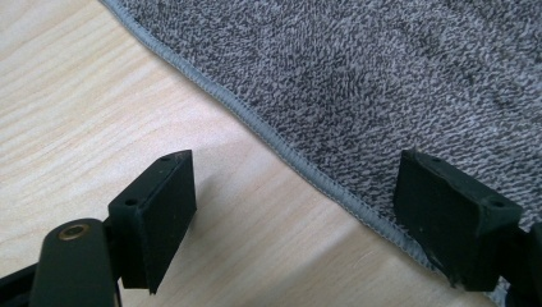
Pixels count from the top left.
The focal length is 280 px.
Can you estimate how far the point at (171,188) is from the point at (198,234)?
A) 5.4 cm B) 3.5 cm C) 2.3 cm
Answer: B) 3.5 cm
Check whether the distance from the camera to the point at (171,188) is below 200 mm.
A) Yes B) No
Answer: A) Yes
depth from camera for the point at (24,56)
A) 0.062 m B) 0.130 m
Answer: B) 0.130 m
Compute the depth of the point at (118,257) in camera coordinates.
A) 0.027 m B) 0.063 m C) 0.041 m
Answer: B) 0.063 m
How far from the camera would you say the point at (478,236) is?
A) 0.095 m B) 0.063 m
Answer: B) 0.063 m
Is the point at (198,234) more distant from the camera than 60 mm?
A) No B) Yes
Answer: B) Yes
